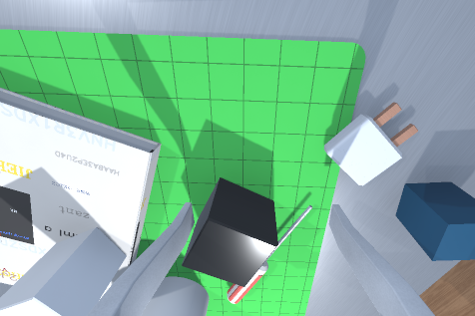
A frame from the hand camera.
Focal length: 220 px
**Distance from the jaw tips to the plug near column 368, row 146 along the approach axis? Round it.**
0.02 m

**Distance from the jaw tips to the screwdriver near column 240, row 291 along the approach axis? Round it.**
0.02 m

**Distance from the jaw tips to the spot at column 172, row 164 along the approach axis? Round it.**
0.03 m

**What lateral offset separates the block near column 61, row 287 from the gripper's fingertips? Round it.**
Left: 0.13 m

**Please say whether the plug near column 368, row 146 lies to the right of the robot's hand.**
Yes

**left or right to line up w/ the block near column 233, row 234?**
Left

